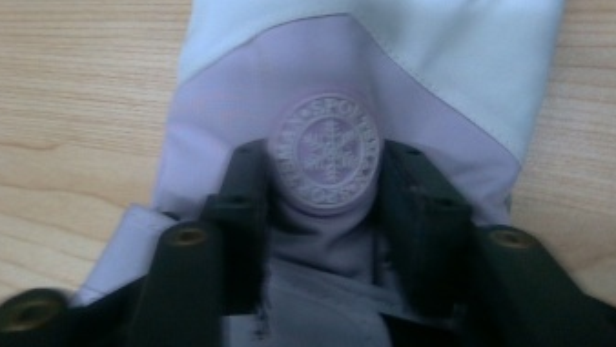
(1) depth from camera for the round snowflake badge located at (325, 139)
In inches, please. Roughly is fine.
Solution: 4 inches
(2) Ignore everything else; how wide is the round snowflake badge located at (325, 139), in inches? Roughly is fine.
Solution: 1 inch
